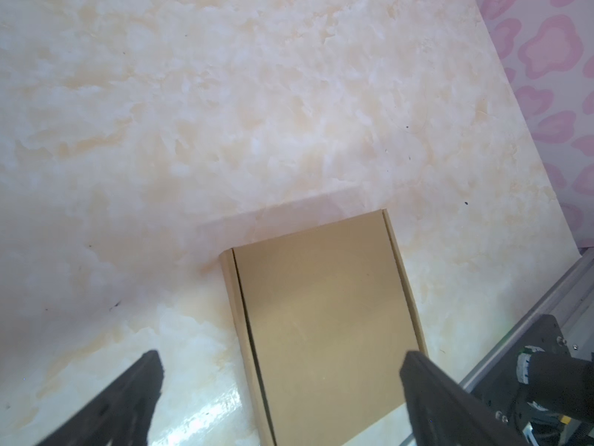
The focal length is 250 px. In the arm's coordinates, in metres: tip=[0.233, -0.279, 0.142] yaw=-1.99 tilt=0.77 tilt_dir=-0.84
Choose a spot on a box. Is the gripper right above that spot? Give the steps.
Box: pixel (324, 310)
Where the gripper would land: (225, 318)
Gap right in the picture: about 0.071 m
Gap up in the picture: about 0.008 m
Picture right, in the arm's axes = (cos(yaw), sin(yaw)) = (cos(-1.99), sin(-1.99)) = (-0.407, -0.913)
Picture up, in the arm's axes = (-sin(yaw), cos(yaw)) = (0.913, -0.407)
Move = gap right * picture right + gap up * picture up = 0.071 * (-0.407, -0.913) + 0.008 * (0.913, -0.407) = (-0.022, -0.068) m
New position = tip + move = (0.233, -0.279) + (-0.022, -0.068) = (0.211, -0.347) m
Distance to move = sqrt((-0.022)^2 + (-0.068)^2) = 0.071 m
Lined up (within 0.02 m)? 0.071 >= 0.02, so no
